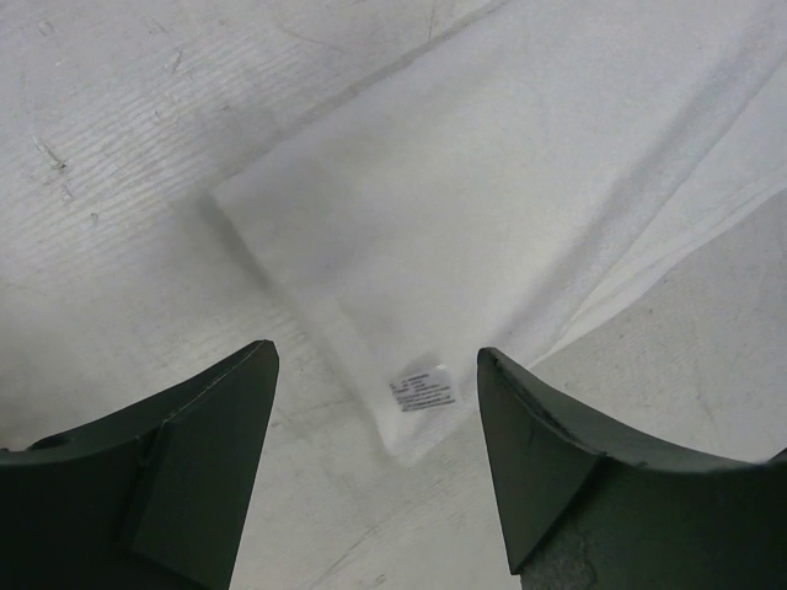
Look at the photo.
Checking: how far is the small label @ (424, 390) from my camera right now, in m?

Around 0.262 metres.

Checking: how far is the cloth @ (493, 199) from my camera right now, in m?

Around 0.241 metres.

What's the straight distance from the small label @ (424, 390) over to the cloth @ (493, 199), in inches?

I get 4.2 inches.

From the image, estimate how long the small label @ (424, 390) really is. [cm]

Around 3.1 centimetres, longest side.

